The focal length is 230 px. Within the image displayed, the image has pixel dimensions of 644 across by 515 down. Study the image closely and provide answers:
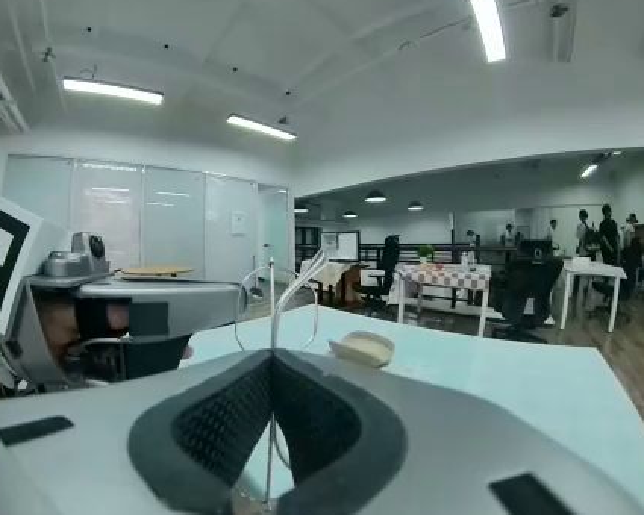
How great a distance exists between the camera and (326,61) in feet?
8.66

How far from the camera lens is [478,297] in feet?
13.05

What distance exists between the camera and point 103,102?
2.01 metres

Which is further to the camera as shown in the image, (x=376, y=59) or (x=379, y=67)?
(x=379, y=67)

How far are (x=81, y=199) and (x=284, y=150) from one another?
4.08 m

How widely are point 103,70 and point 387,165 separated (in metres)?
4.58

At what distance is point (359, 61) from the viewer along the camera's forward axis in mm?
2651

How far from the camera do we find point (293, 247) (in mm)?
5136

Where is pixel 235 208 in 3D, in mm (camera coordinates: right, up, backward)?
(-1595, 921, -3981)

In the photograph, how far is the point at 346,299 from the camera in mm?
3941

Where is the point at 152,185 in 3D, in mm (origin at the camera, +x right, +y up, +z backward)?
(-2588, 1108, -2801)

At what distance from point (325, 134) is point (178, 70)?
2.98 m

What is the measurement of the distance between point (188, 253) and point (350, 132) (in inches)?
143.89

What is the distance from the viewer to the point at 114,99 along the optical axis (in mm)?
2122

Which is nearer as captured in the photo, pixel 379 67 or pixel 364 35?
pixel 364 35

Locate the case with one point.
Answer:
(364, 349)

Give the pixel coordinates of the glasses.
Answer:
[271, 297]

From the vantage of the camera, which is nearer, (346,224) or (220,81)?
(220,81)

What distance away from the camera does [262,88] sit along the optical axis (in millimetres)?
3027
